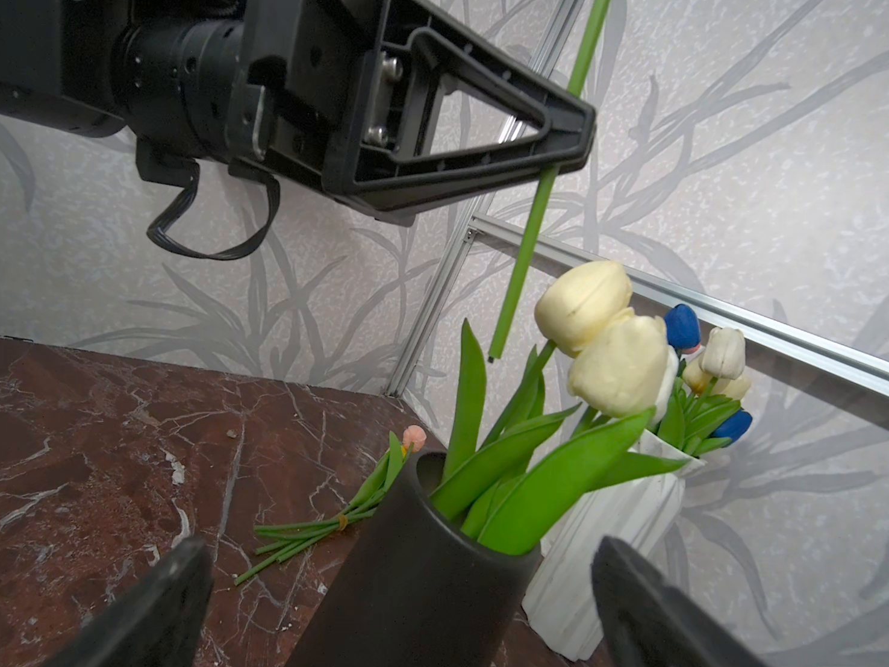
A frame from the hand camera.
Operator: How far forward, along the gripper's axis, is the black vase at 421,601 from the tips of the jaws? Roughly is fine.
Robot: 4 cm.
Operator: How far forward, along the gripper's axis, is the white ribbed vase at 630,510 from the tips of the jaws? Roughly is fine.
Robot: 22 cm.
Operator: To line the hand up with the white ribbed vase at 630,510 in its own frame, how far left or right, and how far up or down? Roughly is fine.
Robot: 24 cm right; 25 cm down.
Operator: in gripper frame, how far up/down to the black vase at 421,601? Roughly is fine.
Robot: 9 cm down.
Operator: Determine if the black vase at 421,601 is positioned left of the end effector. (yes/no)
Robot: No.
